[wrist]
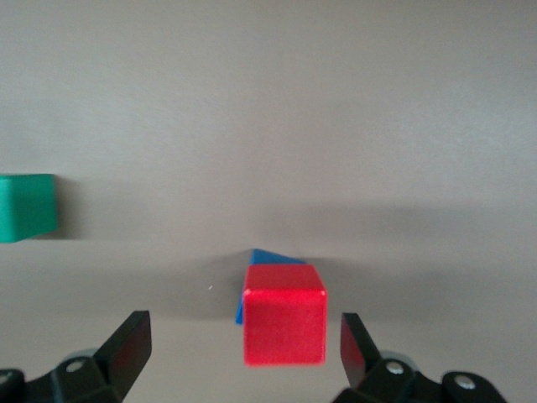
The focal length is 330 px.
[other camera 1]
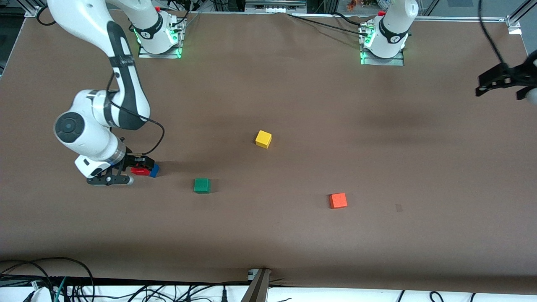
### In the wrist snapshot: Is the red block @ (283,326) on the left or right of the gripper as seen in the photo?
right

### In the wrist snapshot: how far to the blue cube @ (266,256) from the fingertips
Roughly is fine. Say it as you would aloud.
five inches

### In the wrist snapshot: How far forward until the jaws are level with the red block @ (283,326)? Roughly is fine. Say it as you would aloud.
one inch

